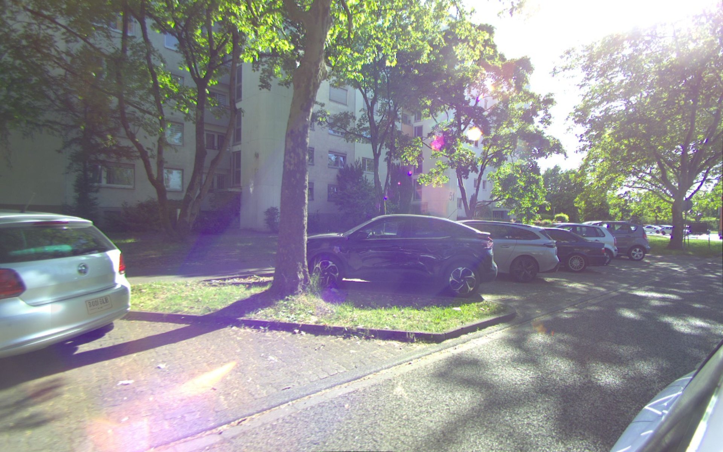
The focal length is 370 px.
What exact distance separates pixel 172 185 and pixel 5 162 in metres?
7.58

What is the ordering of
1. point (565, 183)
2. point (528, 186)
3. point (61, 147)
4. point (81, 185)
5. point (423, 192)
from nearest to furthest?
point (61, 147) → point (81, 185) → point (528, 186) → point (423, 192) → point (565, 183)

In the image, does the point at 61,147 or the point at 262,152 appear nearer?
the point at 61,147

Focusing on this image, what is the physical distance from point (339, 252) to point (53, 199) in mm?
18838

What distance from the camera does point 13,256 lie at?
124 inches

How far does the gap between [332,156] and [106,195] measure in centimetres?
1728

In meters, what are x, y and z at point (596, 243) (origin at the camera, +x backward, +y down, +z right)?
(-11.49, 0.64, 7.36)

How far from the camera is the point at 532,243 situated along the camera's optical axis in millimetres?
9282

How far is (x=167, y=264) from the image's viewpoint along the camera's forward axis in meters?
9.30

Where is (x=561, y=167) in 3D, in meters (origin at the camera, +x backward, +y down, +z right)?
(-77.28, -10.80, 42.35)

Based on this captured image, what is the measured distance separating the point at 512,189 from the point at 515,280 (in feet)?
54.1

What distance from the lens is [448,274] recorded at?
7.23 meters

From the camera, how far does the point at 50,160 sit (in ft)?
61.1

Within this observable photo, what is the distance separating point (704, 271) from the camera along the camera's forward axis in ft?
40.3

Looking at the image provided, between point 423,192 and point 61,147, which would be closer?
point 61,147

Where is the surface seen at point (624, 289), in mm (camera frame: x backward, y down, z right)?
(-8878, 1538, 6370)

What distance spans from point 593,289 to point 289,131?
7573 mm

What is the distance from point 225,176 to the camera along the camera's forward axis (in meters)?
25.9

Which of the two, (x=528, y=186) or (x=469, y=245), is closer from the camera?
(x=469, y=245)

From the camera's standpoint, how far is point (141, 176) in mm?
21523

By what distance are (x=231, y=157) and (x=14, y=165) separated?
11.1 metres

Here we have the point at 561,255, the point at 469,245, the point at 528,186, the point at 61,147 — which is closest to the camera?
the point at 469,245

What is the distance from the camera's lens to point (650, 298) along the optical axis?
302 inches
